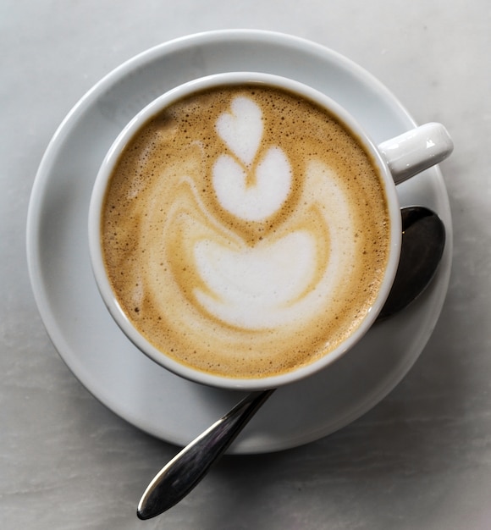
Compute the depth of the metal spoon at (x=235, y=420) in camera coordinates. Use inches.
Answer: approx. 12.2 in
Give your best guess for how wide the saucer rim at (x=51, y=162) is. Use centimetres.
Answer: approx. 14.9 cm
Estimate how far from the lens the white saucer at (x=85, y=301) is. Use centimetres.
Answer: approx. 31.5 cm
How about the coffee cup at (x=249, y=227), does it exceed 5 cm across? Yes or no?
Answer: yes
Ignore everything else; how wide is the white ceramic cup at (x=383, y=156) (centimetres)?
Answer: approx. 10.0 cm
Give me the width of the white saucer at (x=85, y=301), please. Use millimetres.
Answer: approx. 150 mm
